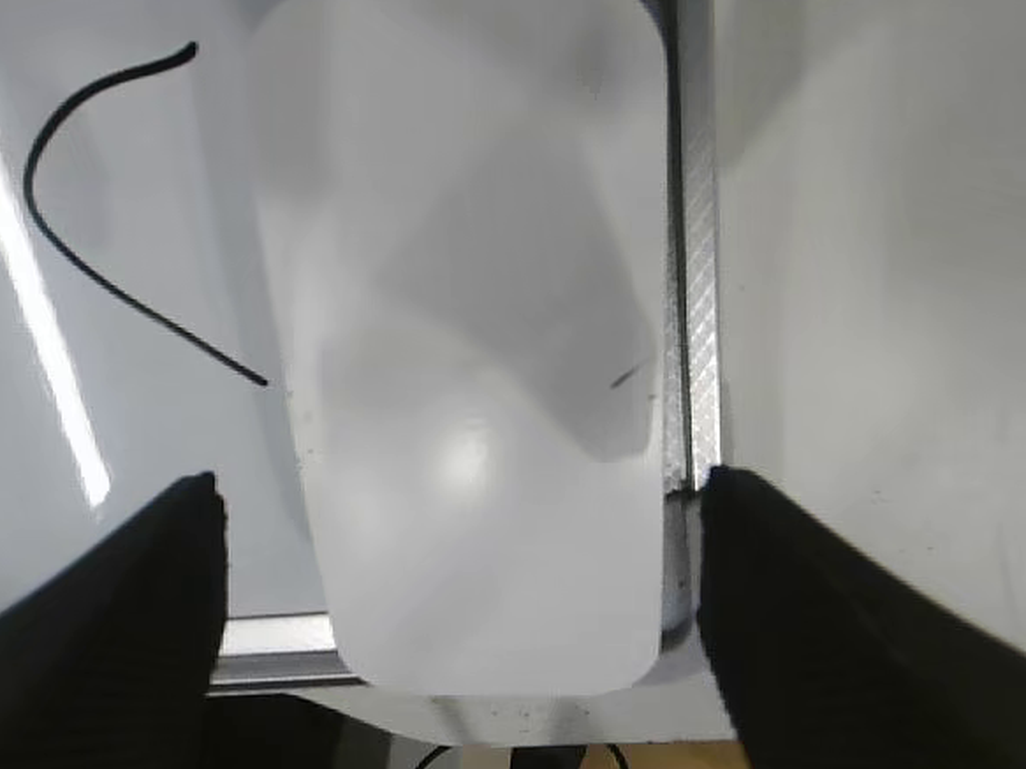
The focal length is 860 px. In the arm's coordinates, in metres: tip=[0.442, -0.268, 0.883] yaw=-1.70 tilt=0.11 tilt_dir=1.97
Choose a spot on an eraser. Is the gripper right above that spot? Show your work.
Eraser: pixel (463, 308)
Going straight down, the gripper lands at: (467, 448)
Error right in the image: about -0.001 m
Error up in the image: about 0.024 m
Image right, in the arm's axes = (cos(yaw), sin(yaw)) = (cos(-1.70), sin(-1.70)) = (-0.129, -0.992)
Image up, in the arm's axes = (-sin(yaw), cos(yaw)) = (0.992, -0.129)
Move = error right * image right + error up * image up = -0.001 * (-0.129, -0.992) + 0.024 * (0.992, -0.129) = (0.024, -0.002) m
Target = tip + move = (0.442, -0.268) + (0.024, -0.002) = (0.466, -0.270) m
Distance to move = sqrt(0.024^2 + (-0.002)^2) = 0.024 m
Lined up (within 0.02 m)? 0.024 >= 0.02, so no
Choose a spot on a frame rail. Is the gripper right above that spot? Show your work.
Frame rail: pixel (696, 308)
Going straight down, the gripper lands at: (467, 448)
Error right in the image: about 0.041 m
Error up in the image: about 0.011 m
Image right, in the arm's axes = (cos(yaw), sin(yaw)) = (cos(-1.70), sin(-1.70)) = (-0.129, -0.992)
Image up, in the arm's axes = (-sin(yaw), cos(yaw)) = (0.992, -0.129)
Move = error right * image right + error up * image up = 0.041 * (-0.129, -0.992) + 0.011 * (0.992, -0.129) = (0.006, -0.042) m
Target = tip + move = (0.442, -0.268) + (0.006, -0.042) = (0.448, -0.310) m
Distance to move = sqrt(0.006^2 + (-0.042)^2) = 0.042 m
Lined up (within 0.02 m)? 0.042 >= 0.02, so no
